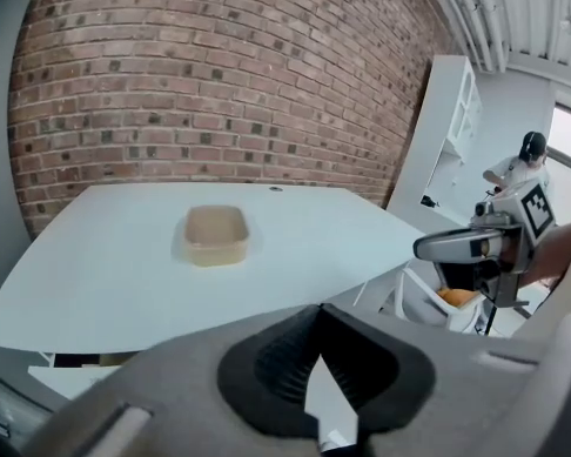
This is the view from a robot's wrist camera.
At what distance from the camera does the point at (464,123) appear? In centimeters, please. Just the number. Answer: 86.8
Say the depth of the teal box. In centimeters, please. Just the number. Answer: Not in frame.
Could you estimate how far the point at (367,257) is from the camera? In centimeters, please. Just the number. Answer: 41.5
